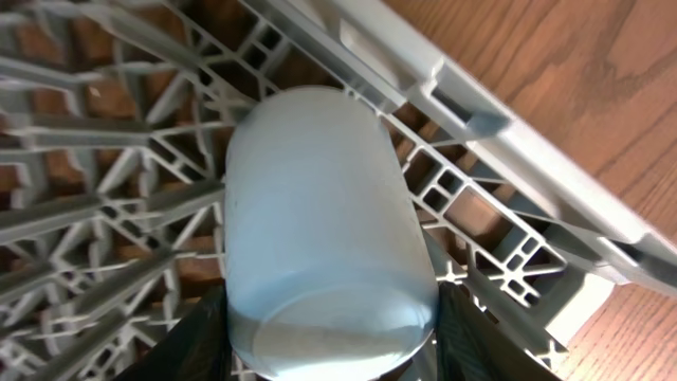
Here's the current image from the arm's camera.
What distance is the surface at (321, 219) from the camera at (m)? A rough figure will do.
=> roughly 0.09 m
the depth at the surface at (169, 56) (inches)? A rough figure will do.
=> roughly 7 in
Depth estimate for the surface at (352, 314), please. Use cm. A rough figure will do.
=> roughly 9 cm
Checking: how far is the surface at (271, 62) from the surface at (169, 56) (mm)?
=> roughly 54 mm
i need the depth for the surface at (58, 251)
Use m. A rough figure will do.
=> roughly 0.21 m
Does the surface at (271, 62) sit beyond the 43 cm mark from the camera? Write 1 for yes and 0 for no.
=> 0
